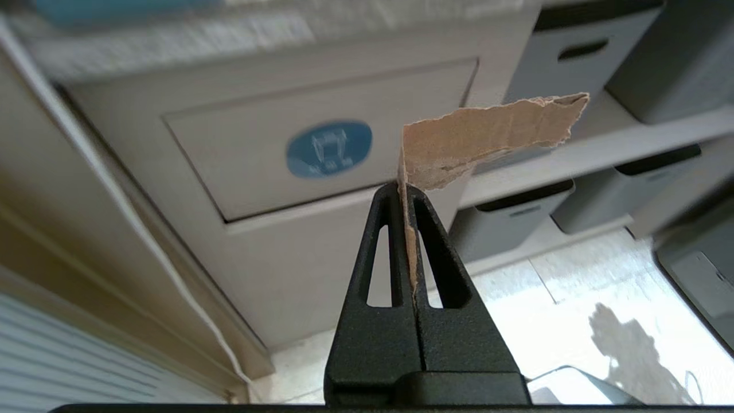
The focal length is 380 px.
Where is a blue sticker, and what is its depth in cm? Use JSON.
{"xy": [330, 148], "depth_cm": 41.7}
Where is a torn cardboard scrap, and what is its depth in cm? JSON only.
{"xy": [455, 141], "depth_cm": 10.9}
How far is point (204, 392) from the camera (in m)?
0.64
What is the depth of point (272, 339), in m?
0.84
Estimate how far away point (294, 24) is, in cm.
24.6
